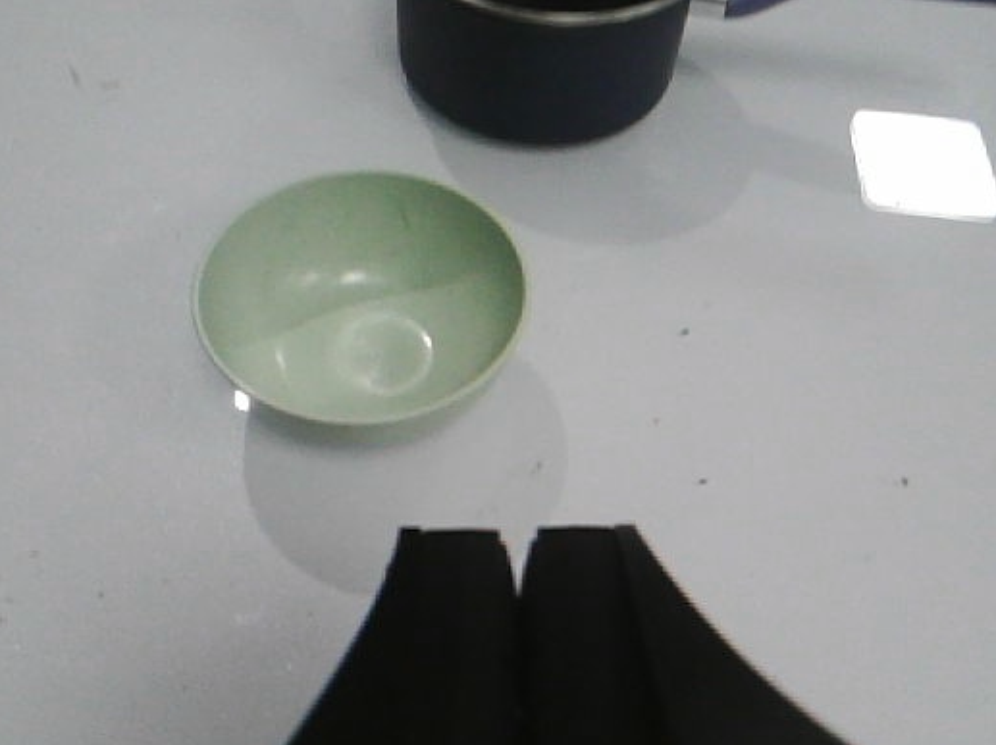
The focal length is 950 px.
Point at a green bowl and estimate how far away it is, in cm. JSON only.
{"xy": [359, 303], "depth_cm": 45.7}
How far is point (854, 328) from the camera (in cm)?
46.6
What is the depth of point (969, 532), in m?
0.41
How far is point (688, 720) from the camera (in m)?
0.08
